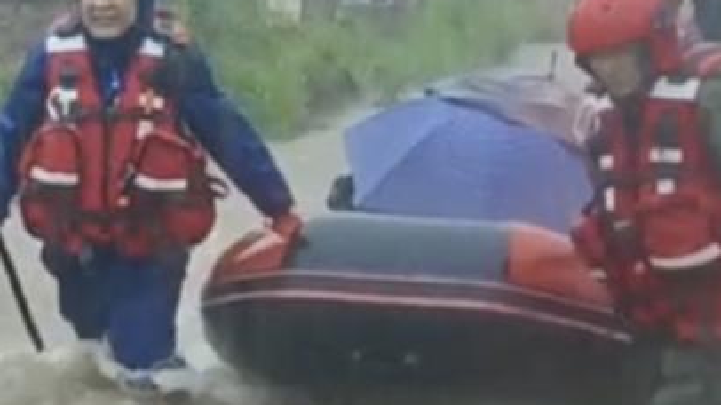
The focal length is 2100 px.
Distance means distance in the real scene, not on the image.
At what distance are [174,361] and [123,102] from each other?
888mm

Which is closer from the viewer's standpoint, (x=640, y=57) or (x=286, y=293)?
(x=640, y=57)

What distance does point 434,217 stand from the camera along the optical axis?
730 centimetres

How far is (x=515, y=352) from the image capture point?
5887 mm

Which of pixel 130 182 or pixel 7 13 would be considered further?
pixel 7 13

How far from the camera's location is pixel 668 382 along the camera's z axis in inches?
211

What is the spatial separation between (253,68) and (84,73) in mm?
11983

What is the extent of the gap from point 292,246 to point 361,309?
0.34 metres

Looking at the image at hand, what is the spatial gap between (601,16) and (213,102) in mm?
1370

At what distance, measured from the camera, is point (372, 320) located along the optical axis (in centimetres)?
593

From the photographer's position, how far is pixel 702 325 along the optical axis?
5.18 metres

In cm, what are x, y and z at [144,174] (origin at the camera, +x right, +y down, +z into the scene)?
(-60, -8, 580)

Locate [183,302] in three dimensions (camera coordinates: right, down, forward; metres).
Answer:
(-0.67, 0.38, 7.93)

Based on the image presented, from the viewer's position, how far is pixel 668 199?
5.10 m

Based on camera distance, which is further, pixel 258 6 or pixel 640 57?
pixel 258 6

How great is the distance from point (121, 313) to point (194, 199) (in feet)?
1.41

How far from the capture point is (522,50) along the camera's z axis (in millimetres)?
28524

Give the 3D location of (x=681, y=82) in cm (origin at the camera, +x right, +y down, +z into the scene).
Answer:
(77, -29, 507)

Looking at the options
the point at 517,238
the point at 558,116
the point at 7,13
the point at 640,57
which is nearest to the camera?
the point at 640,57

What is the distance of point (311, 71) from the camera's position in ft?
63.3

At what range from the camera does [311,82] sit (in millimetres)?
19071

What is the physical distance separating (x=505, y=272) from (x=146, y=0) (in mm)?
1257

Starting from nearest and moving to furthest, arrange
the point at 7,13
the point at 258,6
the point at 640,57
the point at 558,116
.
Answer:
1. the point at 640,57
2. the point at 558,116
3. the point at 7,13
4. the point at 258,6
